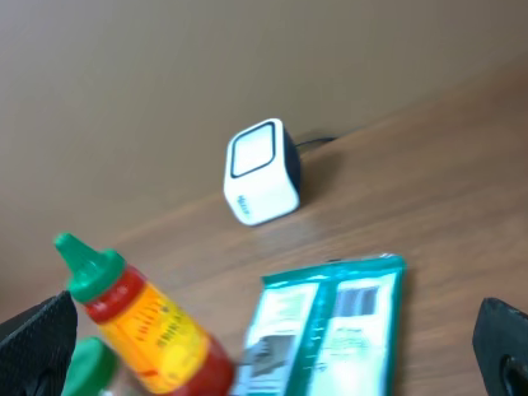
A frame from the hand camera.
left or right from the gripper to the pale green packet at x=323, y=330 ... Right
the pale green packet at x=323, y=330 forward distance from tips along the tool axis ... 0.161 m
